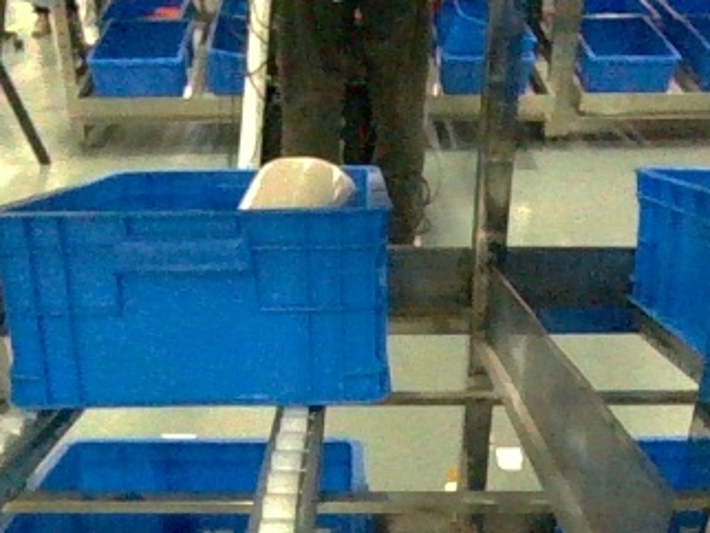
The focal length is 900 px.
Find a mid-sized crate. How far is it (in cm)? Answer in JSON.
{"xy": [192, 285], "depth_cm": 70.1}
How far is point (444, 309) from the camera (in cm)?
113.9
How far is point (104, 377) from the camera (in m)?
0.73
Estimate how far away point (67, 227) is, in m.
0.68
